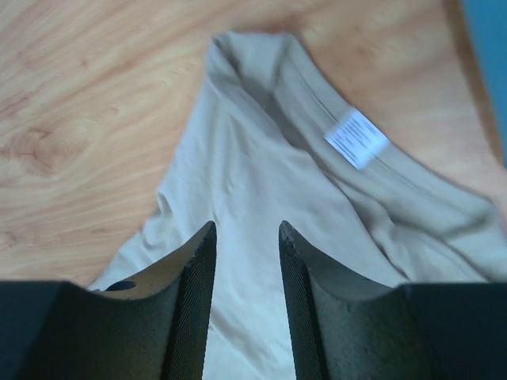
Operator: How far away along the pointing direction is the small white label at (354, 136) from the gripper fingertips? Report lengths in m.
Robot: Approx. 0.082 metres.
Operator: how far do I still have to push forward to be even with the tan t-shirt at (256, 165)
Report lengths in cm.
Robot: Approx. 9.6 centimetres.
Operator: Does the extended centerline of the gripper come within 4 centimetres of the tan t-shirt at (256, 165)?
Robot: No.
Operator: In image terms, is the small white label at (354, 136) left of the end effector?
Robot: No.
